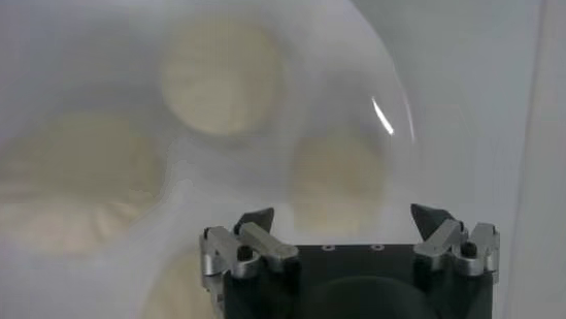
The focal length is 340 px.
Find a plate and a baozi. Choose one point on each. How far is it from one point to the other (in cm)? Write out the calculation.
Plate: at (393, 115), depth ≈ 28.2 cm
Baozi: at (219, 73), depth ≈ 23.8 cm
Difference in the image plane ≈ 13.3 cm
Depth difference = 28.2 − 23.8 = 4.4 cm
Straight-line distance = √(difference in the image plane² + depth difference²) = √(13.3² + 4.4²) = 14.0 cm
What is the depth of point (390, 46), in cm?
30.4
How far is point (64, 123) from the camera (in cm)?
20.1
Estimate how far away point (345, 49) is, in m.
0.265
